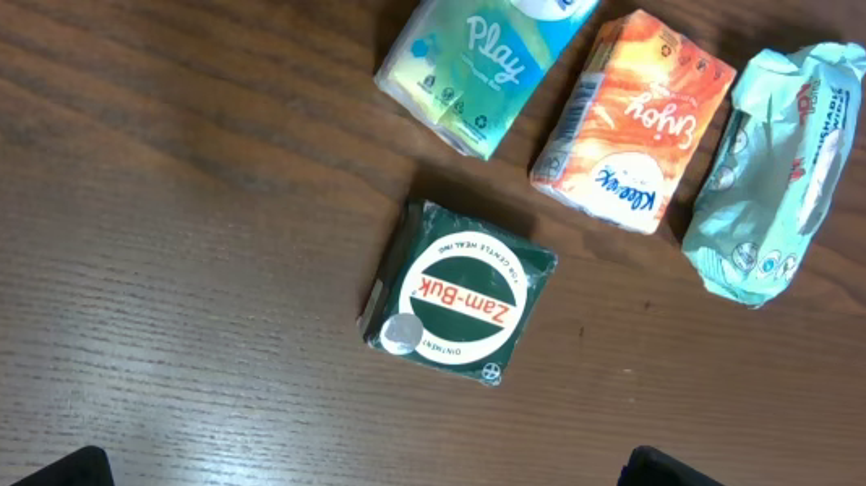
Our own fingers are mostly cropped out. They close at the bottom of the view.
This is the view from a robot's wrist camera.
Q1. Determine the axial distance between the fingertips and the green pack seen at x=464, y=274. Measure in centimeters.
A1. Approx. 11.7 centimeters.

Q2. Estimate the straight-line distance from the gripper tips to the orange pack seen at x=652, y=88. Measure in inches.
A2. Approx. 7.6 inches.

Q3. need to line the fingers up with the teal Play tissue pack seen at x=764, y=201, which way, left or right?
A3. Right.

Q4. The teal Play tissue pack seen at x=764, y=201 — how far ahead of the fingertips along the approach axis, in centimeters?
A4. Approx. 15.2 centimeters.

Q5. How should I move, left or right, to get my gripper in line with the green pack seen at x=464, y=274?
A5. Right.

